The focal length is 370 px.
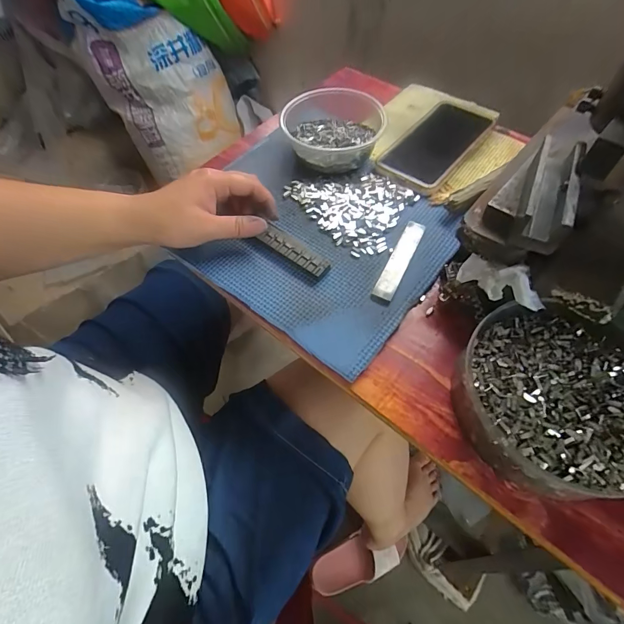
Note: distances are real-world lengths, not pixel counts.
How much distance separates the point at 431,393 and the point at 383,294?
0.093 meters

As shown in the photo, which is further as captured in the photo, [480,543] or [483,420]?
[480,543]

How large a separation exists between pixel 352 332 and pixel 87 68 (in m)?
1.040

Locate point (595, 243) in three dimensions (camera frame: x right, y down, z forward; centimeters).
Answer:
(19.8, -4.8, 25.7)

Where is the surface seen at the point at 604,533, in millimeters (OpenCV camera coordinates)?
(190, 144, 239)

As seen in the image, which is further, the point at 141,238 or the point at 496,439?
the point at 141,238

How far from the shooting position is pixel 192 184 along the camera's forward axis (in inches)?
12.42

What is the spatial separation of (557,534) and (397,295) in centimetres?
20.1

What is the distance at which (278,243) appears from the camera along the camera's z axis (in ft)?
1.165

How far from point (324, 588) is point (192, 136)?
111.2 cm

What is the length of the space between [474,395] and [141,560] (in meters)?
0.253

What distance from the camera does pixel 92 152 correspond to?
111.1cm

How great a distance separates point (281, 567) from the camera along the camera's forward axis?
0.351 metres

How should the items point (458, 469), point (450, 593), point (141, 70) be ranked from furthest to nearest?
point (141, 70)
point (450, 593)
point (458, 469)

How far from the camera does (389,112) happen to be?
482 mm

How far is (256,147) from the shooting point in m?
0.453

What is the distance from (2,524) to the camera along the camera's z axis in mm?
153

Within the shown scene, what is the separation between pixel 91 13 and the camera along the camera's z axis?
831 mm

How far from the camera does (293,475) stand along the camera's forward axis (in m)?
0.368

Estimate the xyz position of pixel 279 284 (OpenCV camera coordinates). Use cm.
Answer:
(-3.1, -2.6, 34.4)

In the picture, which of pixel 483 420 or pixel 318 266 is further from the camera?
pixel 318 266

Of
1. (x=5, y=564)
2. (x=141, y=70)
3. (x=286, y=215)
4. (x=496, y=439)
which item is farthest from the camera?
(x=141, y=70)

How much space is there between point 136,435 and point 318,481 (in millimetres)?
187
